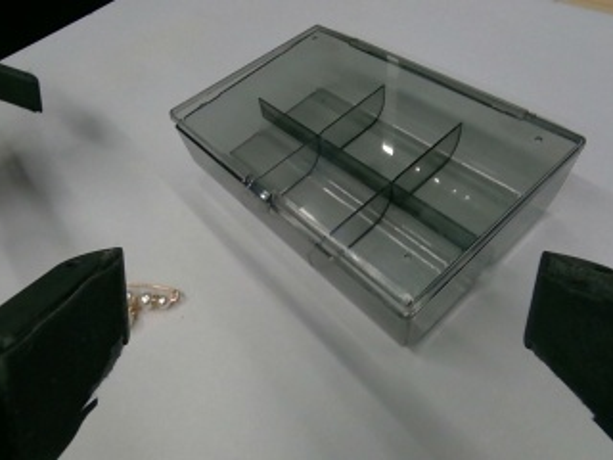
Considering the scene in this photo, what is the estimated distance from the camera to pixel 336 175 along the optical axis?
267mm

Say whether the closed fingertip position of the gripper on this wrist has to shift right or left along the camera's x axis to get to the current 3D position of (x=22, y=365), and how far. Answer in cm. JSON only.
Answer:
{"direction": "left", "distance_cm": 4.0}

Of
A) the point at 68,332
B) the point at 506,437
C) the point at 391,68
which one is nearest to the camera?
the point at 68,332

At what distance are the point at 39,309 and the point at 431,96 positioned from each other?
0.24 metres

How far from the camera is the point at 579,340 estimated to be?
79 millimetres

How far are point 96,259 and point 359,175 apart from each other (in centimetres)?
19.9

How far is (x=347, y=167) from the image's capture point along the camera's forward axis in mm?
262

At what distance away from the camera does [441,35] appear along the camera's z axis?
339 millimetres

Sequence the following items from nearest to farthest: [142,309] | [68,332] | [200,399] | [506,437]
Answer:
[68,332] → [506,437] → [200,399] → [142,309]

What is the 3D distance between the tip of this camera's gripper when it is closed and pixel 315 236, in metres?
0.08

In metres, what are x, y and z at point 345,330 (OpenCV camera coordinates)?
(0.019, 0.050, 0.209)

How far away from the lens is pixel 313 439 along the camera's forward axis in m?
0.18

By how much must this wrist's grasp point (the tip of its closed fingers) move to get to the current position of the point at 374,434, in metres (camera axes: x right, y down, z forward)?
(0.027, 0.082, 0.069)

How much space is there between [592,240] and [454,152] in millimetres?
84

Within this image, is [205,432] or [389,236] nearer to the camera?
[205,432]

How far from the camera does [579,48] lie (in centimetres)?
30.4

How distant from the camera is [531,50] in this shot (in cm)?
31.0

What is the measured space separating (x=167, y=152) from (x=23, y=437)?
0.28 m

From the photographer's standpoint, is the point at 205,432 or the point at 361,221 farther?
the point at 361,221

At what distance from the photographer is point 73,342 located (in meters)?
0.06

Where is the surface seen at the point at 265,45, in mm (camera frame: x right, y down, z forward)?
(-38, -167, 374)

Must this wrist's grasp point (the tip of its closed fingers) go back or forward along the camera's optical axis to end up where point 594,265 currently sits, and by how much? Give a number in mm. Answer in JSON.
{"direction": "back", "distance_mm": 31}

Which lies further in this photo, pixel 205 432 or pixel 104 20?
pixel 104 20

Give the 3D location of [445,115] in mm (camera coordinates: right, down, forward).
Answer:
(80, -66, 247)

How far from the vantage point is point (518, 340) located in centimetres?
19.5

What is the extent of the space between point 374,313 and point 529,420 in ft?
0.25

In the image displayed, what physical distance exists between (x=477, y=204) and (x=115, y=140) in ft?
0.90
